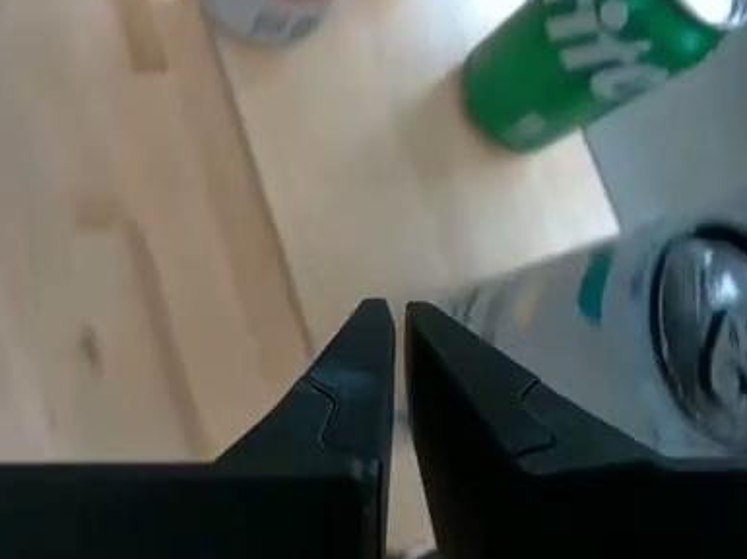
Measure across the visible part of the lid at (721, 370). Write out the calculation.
Real size ≈ 4.5 cm
Edge pixels: (721, 241), (721, 441)
Size in pixels = 441 - 241 = 200 px
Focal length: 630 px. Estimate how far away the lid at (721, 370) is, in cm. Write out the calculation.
Depth = focal length × real size / size in pixels = 630 × 4.5 / 200 = 14.2 cm
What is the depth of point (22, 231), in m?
0.359
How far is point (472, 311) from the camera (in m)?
0.198
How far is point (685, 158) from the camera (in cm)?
189.8
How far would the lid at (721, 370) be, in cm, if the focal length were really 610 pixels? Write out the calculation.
Depth = focal length × real size / size in pixels = 610 × 4.5 / 200 = 13.7 cm
